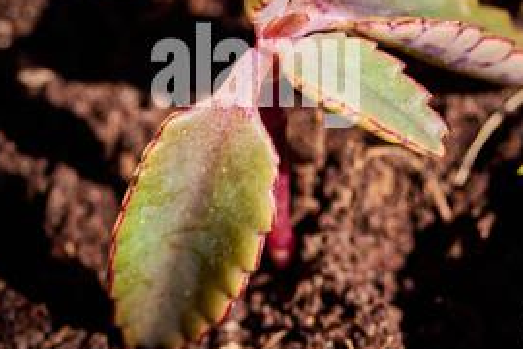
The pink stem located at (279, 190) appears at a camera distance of 114 mm.
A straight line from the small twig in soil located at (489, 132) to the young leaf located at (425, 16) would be 22 mm long.
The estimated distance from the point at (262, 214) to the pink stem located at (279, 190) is 15 mm.
